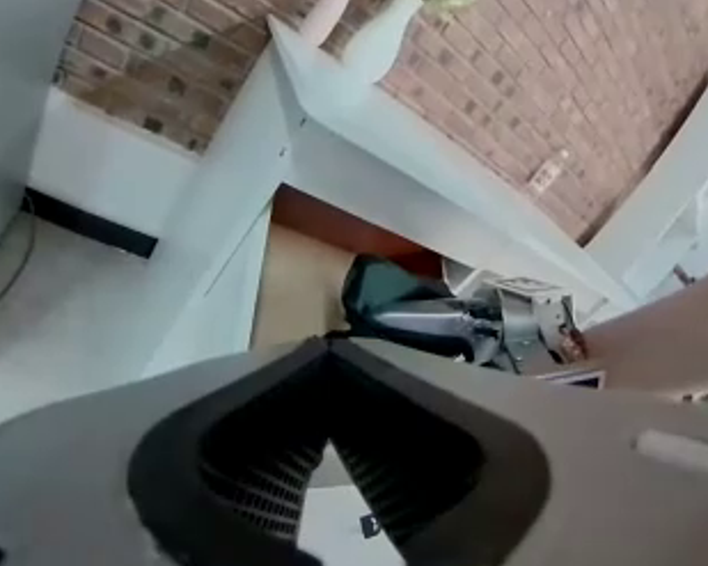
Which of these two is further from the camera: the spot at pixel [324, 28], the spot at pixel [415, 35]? The spot at pixel [415, 35]
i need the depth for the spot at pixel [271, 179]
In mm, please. 286 millimetres
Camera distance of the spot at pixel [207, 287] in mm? 370 millimetres
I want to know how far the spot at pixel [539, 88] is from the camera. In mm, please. 895 millimetres
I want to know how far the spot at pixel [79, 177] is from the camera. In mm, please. 661 millimetres
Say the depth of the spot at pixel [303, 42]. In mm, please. 489 millimetres
